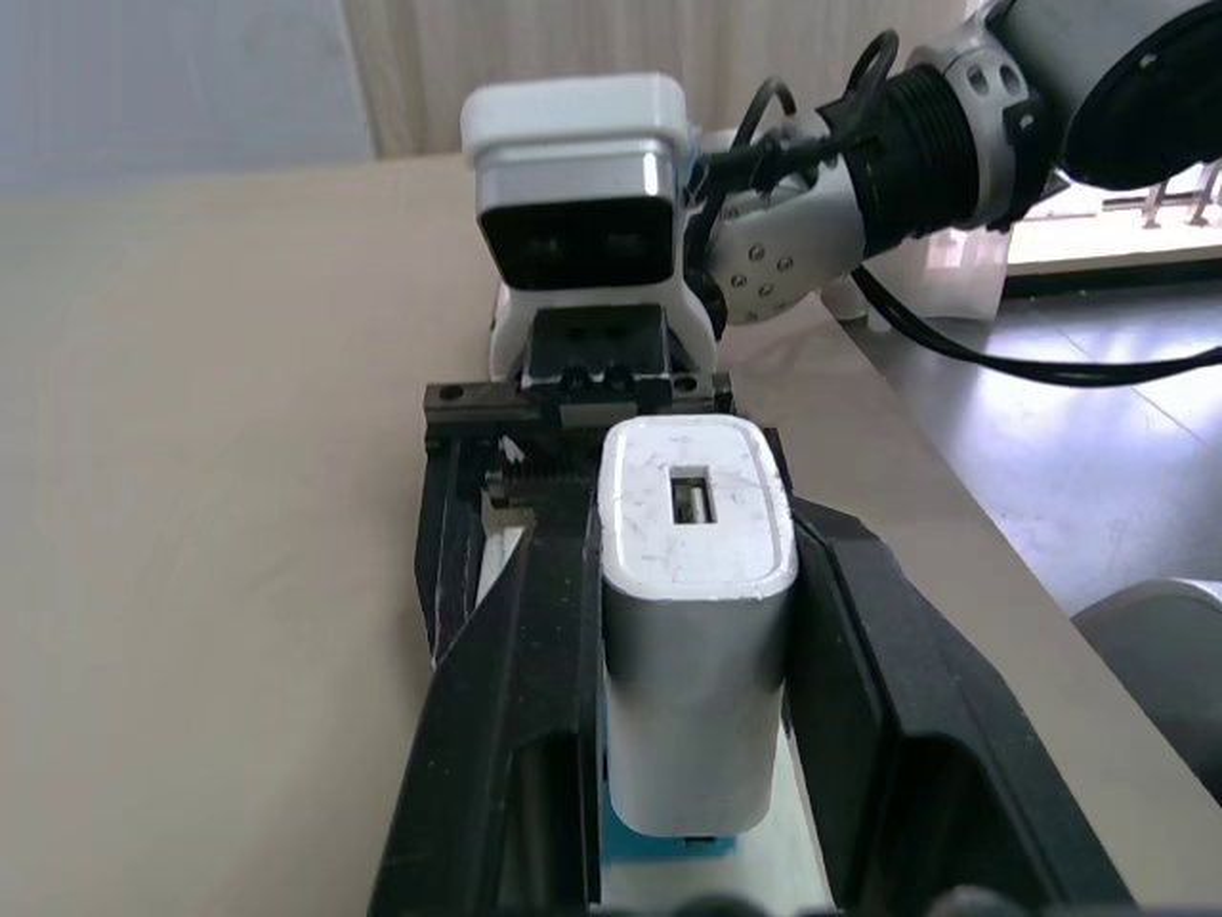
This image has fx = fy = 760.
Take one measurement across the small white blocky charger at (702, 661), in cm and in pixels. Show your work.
True size ≈ 5.9 cm
Edge pixels: (693, 414), (709, 836)
Apparent size = √((709 - 693)² + (836 - 414)²) = 422 px
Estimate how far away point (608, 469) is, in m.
0.102
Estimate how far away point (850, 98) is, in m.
0.271
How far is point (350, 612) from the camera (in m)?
0.217
